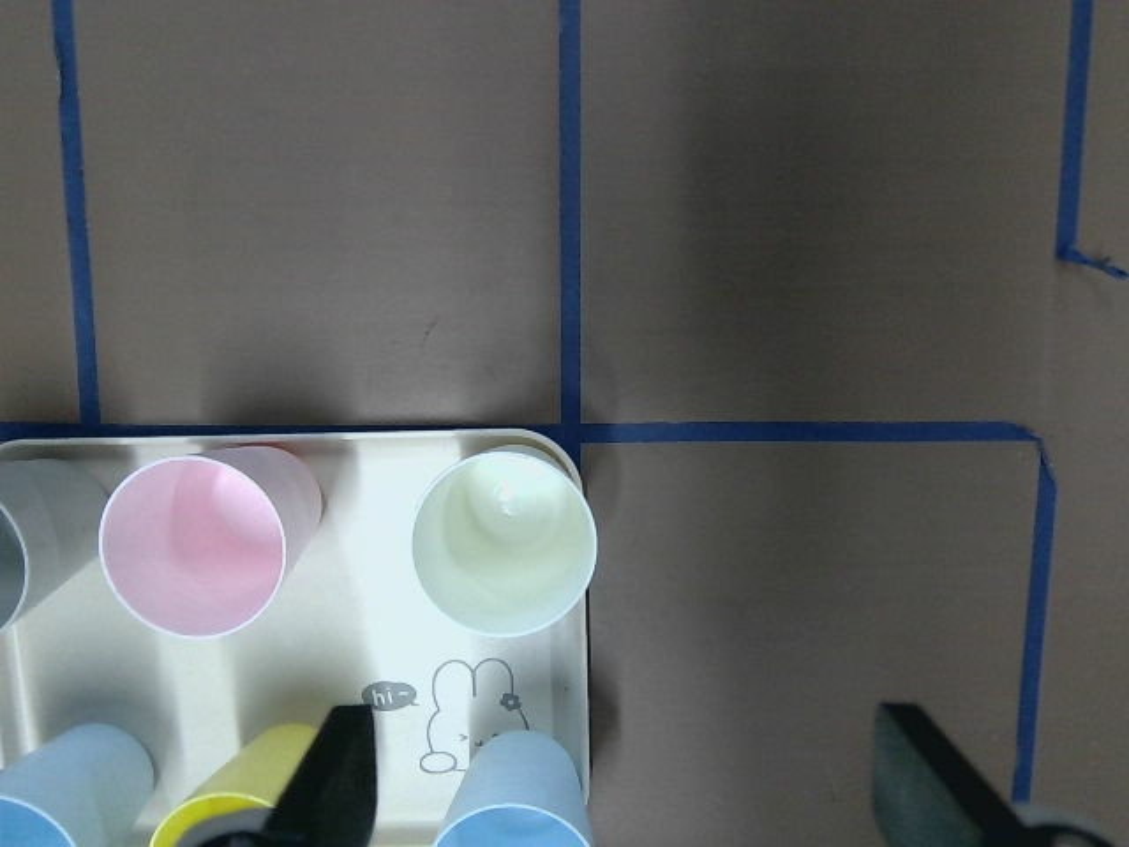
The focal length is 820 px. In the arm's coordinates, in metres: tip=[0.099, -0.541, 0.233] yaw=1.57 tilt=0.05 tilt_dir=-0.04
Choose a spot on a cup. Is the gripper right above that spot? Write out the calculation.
Cup: at (201, 533)
Spot straight below the gripper: (595, 469)
Gap right in the image: about -0.181 m
Gap up in the image: about -0.023 m
Image right, in the arm's axes = (cos(yaw), sin(yaw)) = (cos(1.57), sin(1.57)) = (0.001, 1.000)
Image up, in the arm's axes = (-sin(yaw), cos(yaw)) = (-1.000, 0.001)
Move = gap right * image right + gap up * image up = -0.181 * (0.001, 1.000) + (-0.023) * (-1.000, 0.001) = (0.023, -0.181) m
Target = tip + move = (0.099, -0.541) + (0.023, -0.181) = (0.122, -0.722) m
Distance to move = sqrt(0.023^2 + (-0.181)^2) = 0.182 m
Lined up (within 0.02 m)? 0.182 >= 0.02, so no
